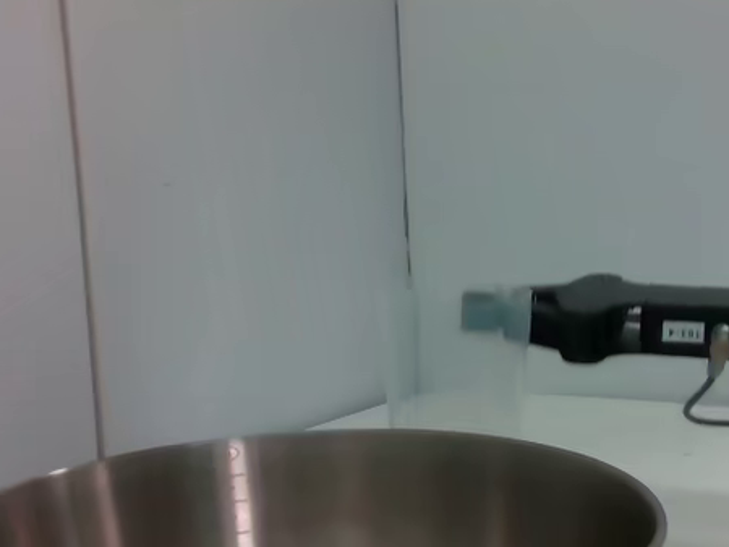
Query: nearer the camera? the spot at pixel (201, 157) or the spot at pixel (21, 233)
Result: The spot at pixel (21, 233) is nearer.
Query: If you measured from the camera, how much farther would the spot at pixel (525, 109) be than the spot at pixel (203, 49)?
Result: Around 150 millimetres deeper.
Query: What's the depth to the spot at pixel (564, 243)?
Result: The spot at pixel (564, 243) sits about 893 millimetres away.
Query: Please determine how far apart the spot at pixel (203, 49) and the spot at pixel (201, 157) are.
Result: ~82 millimetres
